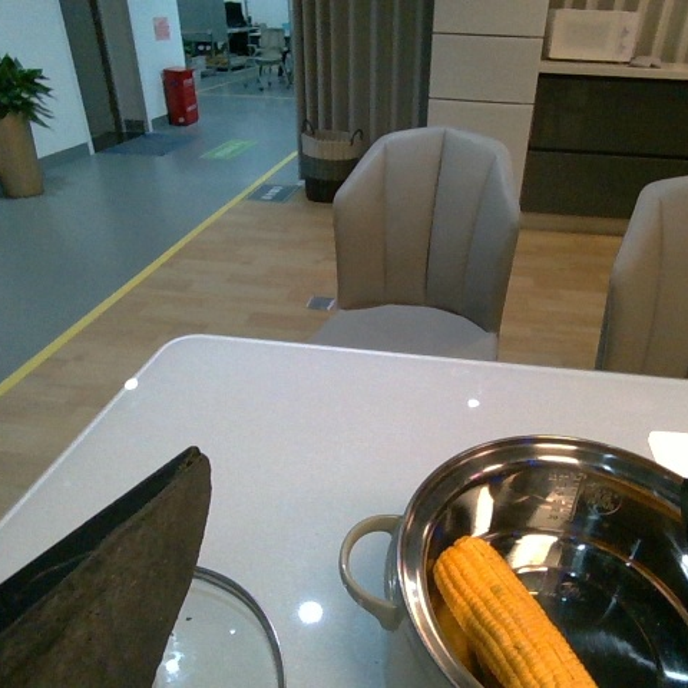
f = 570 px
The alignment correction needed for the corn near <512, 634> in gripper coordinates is 6 cm right and 25 cm down.
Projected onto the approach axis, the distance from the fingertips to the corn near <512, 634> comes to 13 cm.
